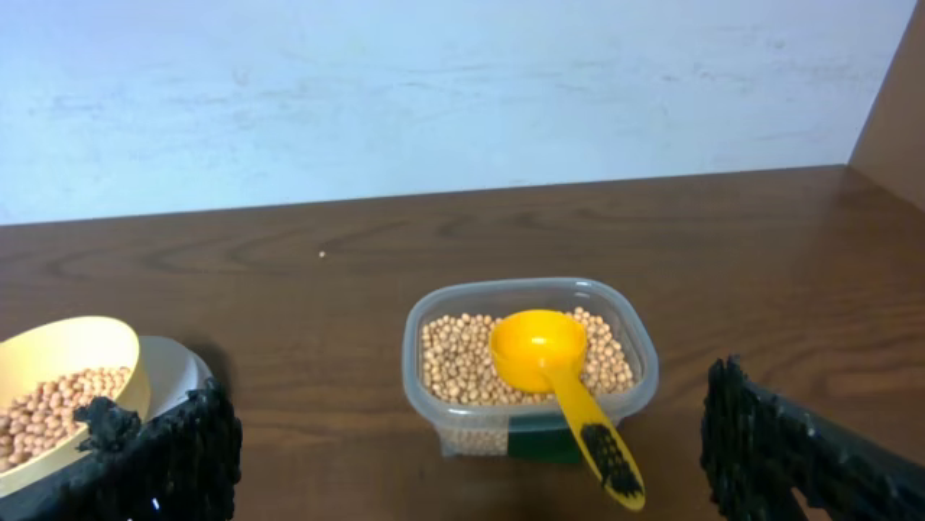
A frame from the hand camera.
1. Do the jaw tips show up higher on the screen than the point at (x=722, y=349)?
nope
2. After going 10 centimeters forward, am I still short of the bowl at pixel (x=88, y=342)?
yep
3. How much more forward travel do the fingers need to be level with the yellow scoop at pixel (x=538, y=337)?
approximately 20.1 centimeters
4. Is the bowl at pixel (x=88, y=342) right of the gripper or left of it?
left
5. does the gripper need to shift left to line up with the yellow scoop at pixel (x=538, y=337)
nope
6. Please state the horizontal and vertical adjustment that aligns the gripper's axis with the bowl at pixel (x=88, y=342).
26.4 centimeters to the left, then 12.1 centimeters down
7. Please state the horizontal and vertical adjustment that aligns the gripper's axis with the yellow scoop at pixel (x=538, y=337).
5.4 centimeters to the right, then 11.4 centimeters down
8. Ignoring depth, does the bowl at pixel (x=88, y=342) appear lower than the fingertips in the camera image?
nope
